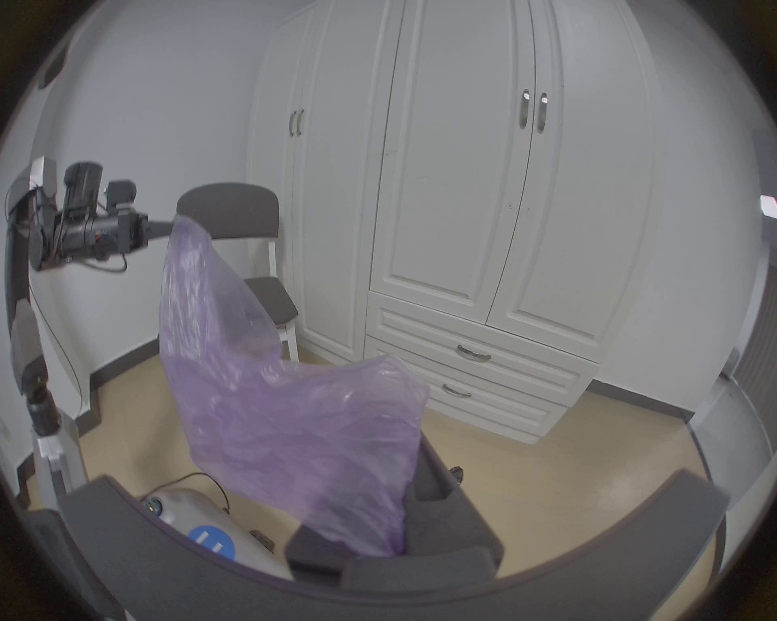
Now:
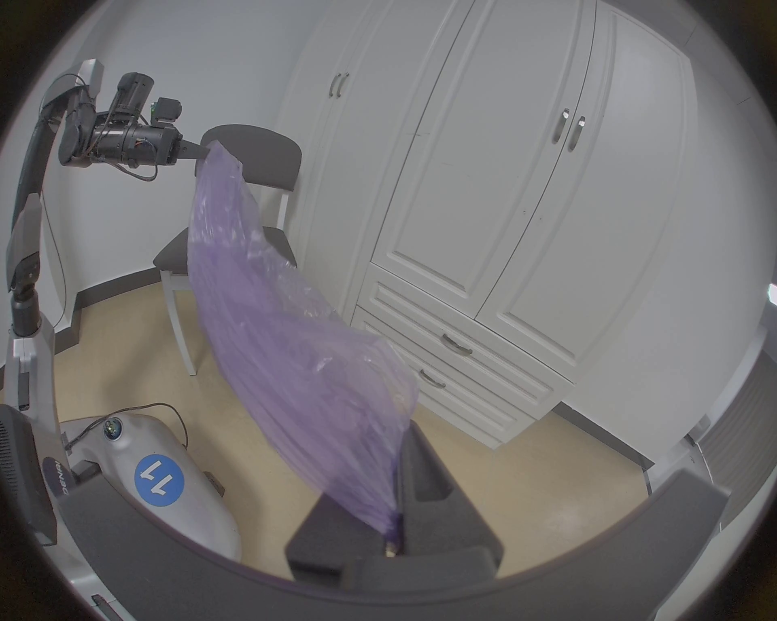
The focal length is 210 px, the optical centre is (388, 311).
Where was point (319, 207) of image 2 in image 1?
[307, 247]
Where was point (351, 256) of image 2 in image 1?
[349, 288]
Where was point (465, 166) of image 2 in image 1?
[440, 174]
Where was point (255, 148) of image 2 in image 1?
[232, 204]
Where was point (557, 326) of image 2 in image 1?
[570, 311]
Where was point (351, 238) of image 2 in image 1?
[345, 271]
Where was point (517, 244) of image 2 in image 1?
[511, 240]
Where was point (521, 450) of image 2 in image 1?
[561, 438]
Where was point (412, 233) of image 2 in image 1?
[404, 253]
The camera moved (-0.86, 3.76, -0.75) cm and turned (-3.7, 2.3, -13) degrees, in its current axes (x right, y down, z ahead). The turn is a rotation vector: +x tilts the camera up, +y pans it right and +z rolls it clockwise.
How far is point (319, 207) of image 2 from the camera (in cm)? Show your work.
Match in image 1: (307, 247)
Lens distortion: too large to triangulate
Depth ≈ 76.6 cm
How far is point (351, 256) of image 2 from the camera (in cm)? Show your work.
Match in image 1: (349, 288)
Lens distortion: small
Corrected for the turn = (349, 288) rotated by (3.7, -2.3, 13) degrees = (348, 265)
Disparity in y = 265 - 256 = 9 px, too small to triangulate
Depth ≈ 76.3 cm
